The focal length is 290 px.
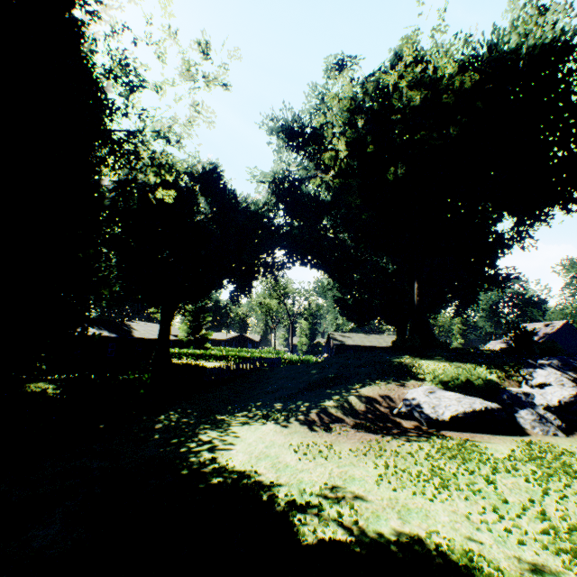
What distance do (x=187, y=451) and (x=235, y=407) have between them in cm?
645

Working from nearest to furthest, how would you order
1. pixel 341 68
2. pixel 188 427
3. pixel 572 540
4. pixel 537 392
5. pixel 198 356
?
pixel 572 540
pixel 188 427
pixel 537 392
pixel 341 68
pixel 198 356

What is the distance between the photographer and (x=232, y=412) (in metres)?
13.8

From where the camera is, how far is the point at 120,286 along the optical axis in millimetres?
31594

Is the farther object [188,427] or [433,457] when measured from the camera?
[188,427]

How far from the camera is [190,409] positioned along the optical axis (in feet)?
51.5

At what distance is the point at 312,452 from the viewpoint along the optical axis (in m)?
7.99

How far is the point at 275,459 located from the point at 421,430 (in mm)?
6328

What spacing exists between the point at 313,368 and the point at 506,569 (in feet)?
66.3

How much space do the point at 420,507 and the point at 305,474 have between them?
243 cm

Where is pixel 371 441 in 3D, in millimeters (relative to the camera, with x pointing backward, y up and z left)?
(-9227, -4887, -2667)

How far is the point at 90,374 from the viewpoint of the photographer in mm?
22828

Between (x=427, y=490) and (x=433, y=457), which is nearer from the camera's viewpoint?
(x=427, y=490)

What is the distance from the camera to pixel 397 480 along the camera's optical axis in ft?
21.4

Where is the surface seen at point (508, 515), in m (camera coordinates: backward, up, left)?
(-5.37, -4.22, -4.09)

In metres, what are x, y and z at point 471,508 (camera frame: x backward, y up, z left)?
(-5.52, -4.21, -3.49)

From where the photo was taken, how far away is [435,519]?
16.7 feet

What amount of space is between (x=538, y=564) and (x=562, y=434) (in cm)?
1017

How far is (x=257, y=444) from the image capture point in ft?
28.5

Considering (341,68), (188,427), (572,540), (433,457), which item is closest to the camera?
(572,540)

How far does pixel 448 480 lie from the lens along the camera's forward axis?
661cm

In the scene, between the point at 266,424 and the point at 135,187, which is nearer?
the point at 266,424

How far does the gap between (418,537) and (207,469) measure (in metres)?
5.01
